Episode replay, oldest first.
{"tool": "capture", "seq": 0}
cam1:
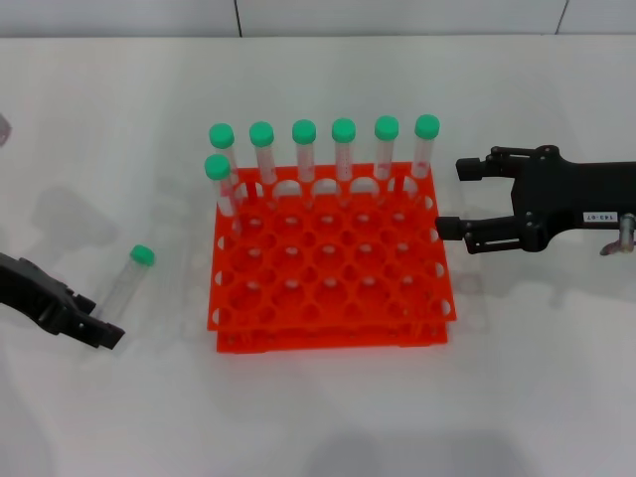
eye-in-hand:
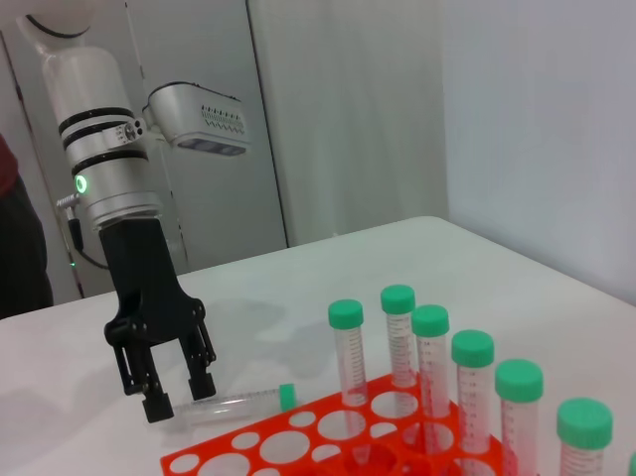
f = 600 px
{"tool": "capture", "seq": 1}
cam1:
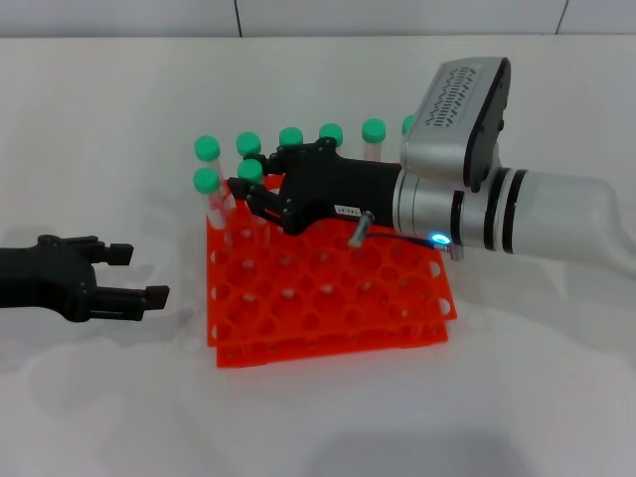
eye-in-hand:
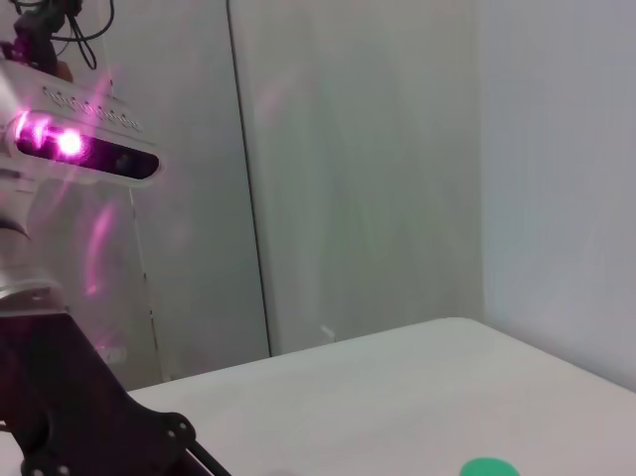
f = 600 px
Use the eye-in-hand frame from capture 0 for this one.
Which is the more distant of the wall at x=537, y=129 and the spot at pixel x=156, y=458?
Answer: wall at x=537, y=129
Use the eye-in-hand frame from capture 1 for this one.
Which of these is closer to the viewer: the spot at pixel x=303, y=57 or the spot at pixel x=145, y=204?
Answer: spot at pixel x=303, y=57
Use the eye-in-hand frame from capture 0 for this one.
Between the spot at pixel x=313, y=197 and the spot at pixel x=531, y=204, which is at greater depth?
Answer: spot at pixel x=313, y=197
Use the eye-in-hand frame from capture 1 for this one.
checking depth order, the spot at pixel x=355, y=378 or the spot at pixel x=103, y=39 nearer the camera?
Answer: spot at pixel x=355, y=378
